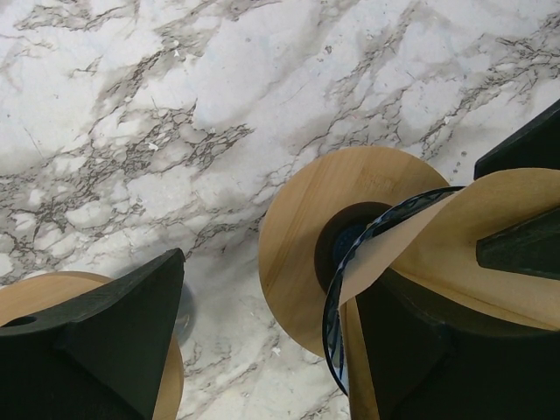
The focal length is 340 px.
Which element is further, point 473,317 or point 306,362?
point 306,362

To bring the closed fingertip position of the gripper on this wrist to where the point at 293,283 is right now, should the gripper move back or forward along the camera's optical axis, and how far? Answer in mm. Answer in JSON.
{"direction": "forward", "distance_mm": 33}

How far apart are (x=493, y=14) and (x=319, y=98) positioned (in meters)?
0.193

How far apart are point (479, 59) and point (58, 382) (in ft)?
1.325

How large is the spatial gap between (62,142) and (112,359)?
284 millimetres

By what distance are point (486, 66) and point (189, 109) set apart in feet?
0.956

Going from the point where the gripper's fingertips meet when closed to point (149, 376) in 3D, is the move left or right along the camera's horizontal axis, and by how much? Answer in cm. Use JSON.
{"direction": "left", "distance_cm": 3.6}

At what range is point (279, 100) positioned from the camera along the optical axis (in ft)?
1.045

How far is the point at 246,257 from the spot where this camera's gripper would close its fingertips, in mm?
178

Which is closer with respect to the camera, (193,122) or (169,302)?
(169,302)

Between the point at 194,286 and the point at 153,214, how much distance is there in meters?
0.076

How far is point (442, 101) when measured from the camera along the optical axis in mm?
333

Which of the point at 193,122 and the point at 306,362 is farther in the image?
the point at 306,362

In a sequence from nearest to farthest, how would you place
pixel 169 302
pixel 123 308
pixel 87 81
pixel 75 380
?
pixel 75 380
pixel 123 308
pixel 169 302
pixel 87 81

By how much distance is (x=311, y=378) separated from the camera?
0.336 m

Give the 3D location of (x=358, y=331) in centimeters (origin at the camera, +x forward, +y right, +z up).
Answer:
(12.7, 2.8, -4.4)

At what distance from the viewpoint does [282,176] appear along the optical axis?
1.058 feet

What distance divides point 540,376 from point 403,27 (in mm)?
354

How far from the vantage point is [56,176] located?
0.303 m

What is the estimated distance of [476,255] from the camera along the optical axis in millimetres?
132

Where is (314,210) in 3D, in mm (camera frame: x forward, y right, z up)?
(182, 17, 2)

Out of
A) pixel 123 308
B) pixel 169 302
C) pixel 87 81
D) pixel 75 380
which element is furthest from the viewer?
pixel 87 81

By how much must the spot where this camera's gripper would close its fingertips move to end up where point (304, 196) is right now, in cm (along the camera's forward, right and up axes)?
(3.2, 1.8, 2.8)

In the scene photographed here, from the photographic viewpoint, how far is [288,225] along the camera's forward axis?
0.593ft

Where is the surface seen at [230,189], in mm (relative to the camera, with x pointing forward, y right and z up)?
(319, -49, 23)

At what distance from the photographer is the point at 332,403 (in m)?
0.340

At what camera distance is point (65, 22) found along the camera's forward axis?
11.72 inches
